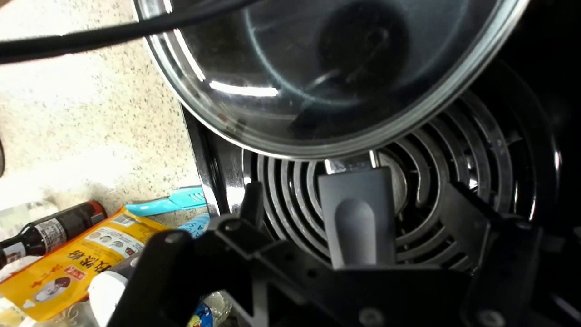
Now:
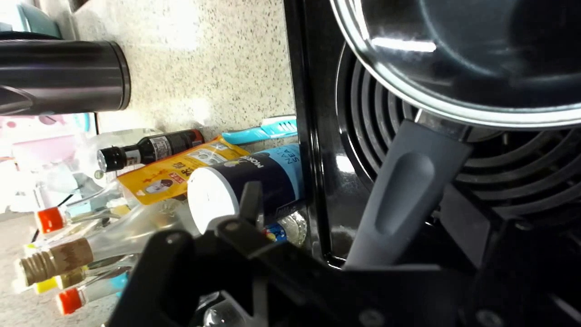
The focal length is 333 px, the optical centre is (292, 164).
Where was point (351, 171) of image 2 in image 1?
hidden
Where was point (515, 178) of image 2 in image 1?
[414, 255]
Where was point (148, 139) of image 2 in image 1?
[33, 226]
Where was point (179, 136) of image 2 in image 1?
[73, 213]
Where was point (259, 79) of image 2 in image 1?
[161, 149]
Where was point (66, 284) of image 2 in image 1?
out of view
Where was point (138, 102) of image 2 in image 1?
[16, 171]
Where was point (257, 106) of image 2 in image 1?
[162, 176]
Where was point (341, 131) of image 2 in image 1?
hidden
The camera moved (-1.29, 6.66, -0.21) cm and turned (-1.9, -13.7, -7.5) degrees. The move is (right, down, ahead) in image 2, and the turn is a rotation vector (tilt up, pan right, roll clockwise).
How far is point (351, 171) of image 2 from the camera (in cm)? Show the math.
In image 1: hidden, so can't triangulate
Estimated depth: about 33.0 cm
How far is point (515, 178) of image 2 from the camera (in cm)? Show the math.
In image 1: (414, 255)
Lens distortion: small
With the camera's turn undone = (414, 255) rotated by (1.9, 13.7, 7.5) degrees = (498, 276)
Parallax in y = 276 - 178 = 98 px
Pixels from centre = 276 - 164 = 112 px
Depth = (focal length * move down - pixels from centre * move ahead) / parallax = (333 * 6.66 - 112 * (-0.21)) / 98 = (2217.78 - (-23.52)) / 98 = 2241.3 / 98 = 22.9 cm
